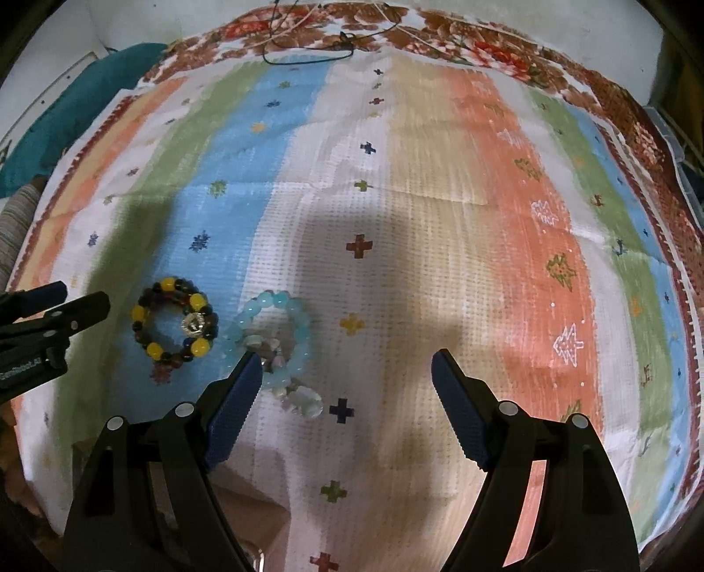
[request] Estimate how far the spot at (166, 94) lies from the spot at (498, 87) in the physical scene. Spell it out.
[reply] sixty-six centimetres
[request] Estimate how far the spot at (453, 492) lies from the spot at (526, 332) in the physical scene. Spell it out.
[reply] thirteen centimetres
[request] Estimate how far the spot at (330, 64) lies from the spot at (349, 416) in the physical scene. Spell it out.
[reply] fifty-one centimetres
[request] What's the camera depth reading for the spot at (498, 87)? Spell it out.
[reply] thirty-four centimetres
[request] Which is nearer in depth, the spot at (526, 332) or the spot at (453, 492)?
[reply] the spot at (453, 492)
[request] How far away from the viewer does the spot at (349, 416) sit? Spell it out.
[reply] fifteen centimetres
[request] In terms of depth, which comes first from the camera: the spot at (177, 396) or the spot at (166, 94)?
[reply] the spot at (177, 396)
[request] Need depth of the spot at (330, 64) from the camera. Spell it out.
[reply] thirty-five centimetres
